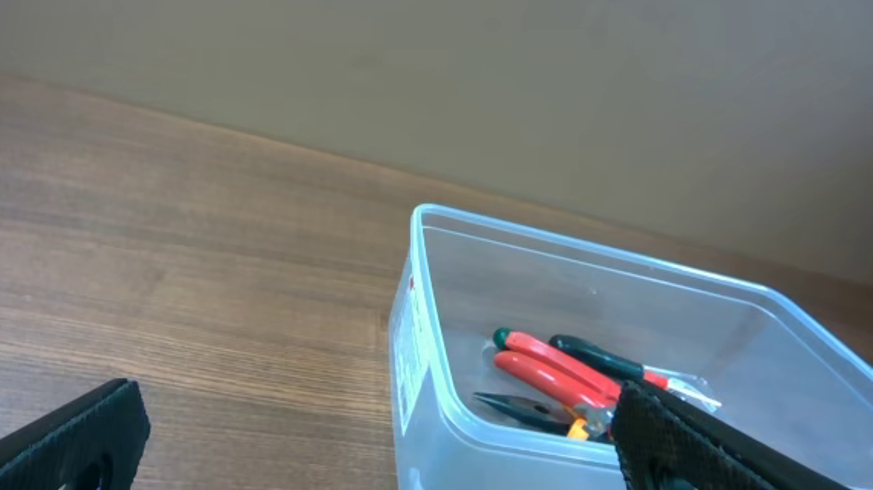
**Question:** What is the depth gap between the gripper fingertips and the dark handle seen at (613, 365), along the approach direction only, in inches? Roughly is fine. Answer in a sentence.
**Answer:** The gripper's remaining advance to be level with the dark handle seen at (613, 365) is 9 inches.

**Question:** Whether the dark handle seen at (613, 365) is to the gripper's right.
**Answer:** yep

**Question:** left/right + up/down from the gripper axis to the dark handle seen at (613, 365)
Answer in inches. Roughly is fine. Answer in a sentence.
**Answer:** The sideways and vertical offset from the gripper's axis to the dark handle seen at (613, 365) is 7 inches to the right and 7 inches down.

